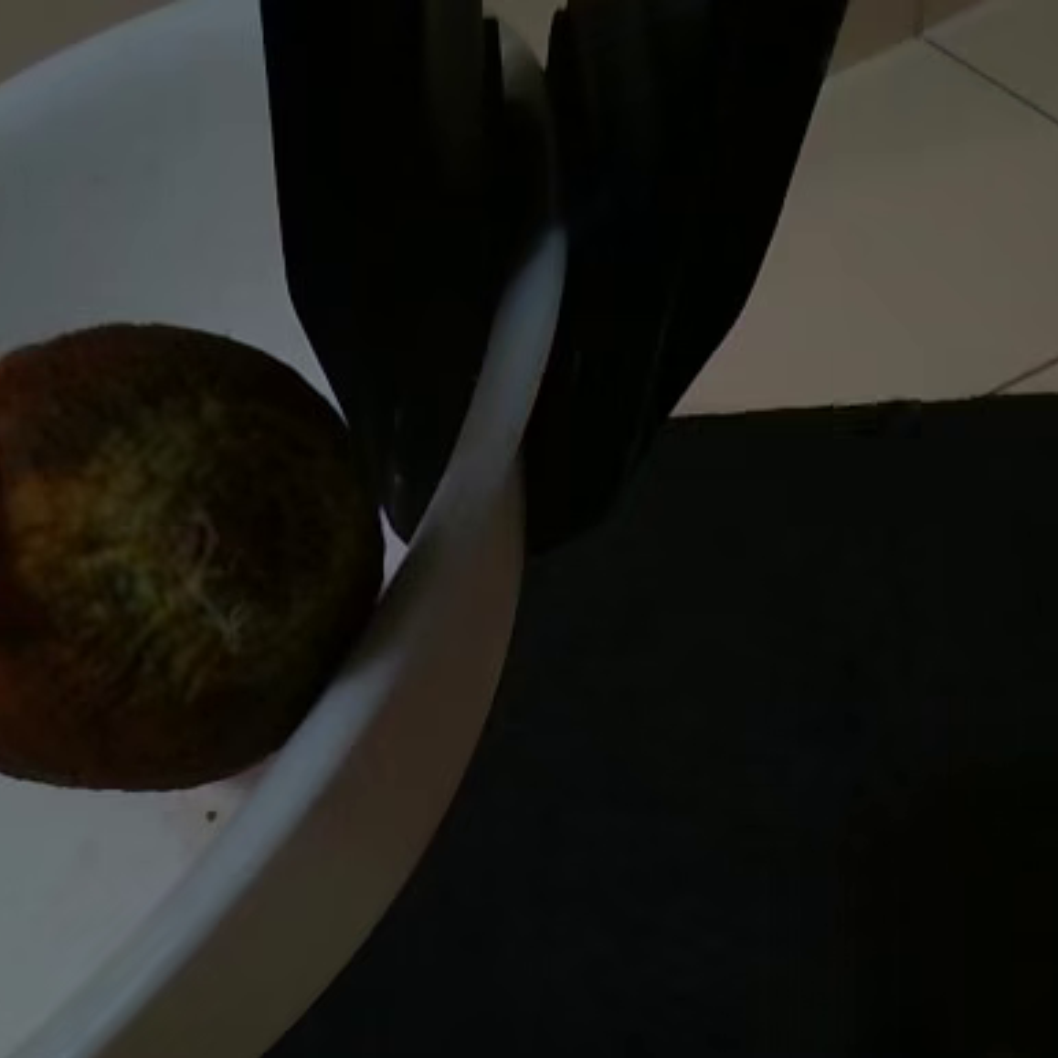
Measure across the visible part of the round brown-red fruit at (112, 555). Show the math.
Actual size ≈ 3.3 cm
Edges: (112, 324), (112, 790)
Size in pixels = 790 - 324 = 466 px
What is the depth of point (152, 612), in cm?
6.9
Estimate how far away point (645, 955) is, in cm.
45.5
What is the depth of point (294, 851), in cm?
6.4
